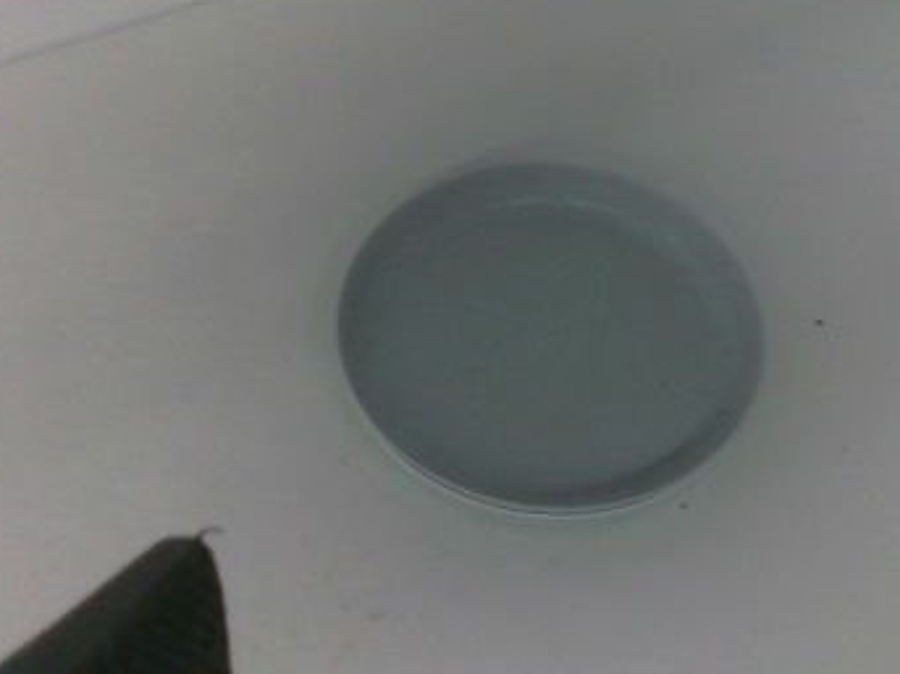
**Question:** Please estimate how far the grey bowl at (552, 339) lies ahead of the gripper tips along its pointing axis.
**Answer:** roughly 393 mm

